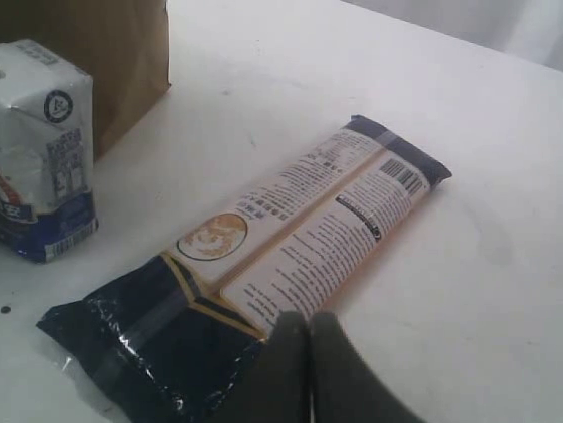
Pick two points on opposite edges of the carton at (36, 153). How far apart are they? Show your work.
True span ≈ 11.6 cm
Edges: (32, 41), (40, 261)
Span in the image = √((40 - 32)² + (261 - 41)²) = 220 px
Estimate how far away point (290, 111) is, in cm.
45.2
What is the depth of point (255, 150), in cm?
39.9
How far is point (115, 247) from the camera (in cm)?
29.8
